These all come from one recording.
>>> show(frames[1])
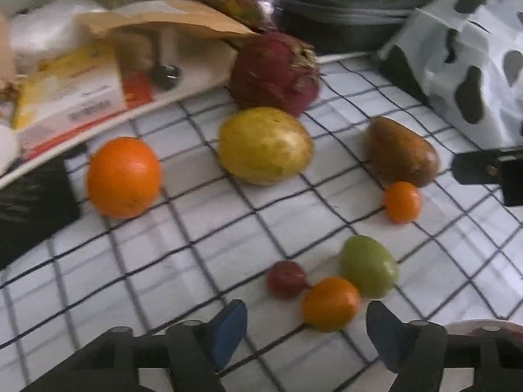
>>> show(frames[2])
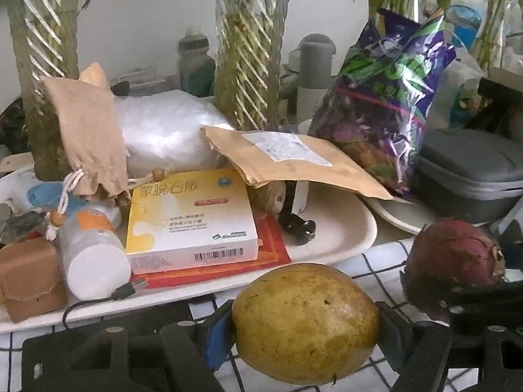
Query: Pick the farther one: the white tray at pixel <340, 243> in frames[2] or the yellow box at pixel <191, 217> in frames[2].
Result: white tray
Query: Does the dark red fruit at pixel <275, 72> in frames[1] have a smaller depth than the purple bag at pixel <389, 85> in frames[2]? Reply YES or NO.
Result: YES
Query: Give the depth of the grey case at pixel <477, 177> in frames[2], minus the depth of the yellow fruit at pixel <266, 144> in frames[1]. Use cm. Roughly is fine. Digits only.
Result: 11
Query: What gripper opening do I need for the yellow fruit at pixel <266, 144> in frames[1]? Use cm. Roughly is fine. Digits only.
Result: 6
